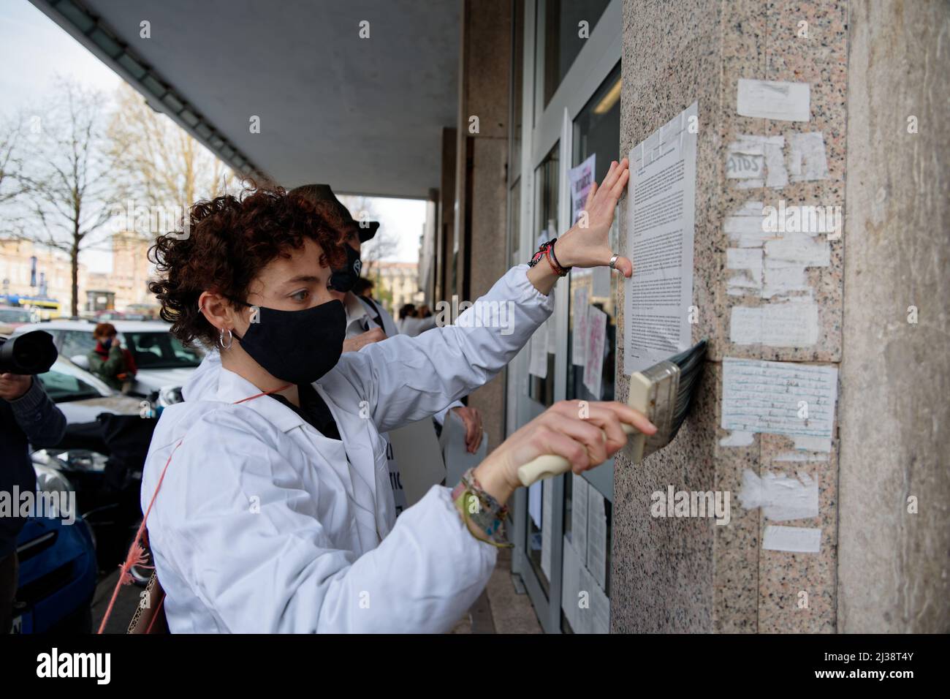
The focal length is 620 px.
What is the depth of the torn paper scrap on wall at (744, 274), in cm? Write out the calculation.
Edge pixels: (744, 247), (744, 296)
Real size ≈ 9.7 cm
Size in the image = 296 − 247 = 49 px
Distance = focal length × real size / size in the image = 620 × 9.7 / 49 = 122.7 cm
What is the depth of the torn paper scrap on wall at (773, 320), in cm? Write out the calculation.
Edge pixels: (729, 325), (818, 320)
Real size ≈ 17.9 cm
Size in the image = √((818 − 729)² + (325 − 320)²) = 89 px
Distance = focal length × real size / size in the image = 620 × 17.9 / 89 = 124.7 cm
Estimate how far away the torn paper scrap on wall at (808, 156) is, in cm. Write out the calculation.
Edge pixels: (808, 132), (808, 181)
Real size ≈ 9.8 cm
Size in the image = 181 − 132 = 49 px
Distance = focal length × real size / size in the image = 620 × 9.8 / 49 = 124.0 cm
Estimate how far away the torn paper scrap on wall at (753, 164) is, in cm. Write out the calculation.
Edge pixels: (725, 163), (785, 163)
Real size ≈ 11.9 cm
Size in the image = 785 − 725 = 60 px
Distance = focal length × real size / size in the image = 620 × 11.9 / 60 = 123.0 cm
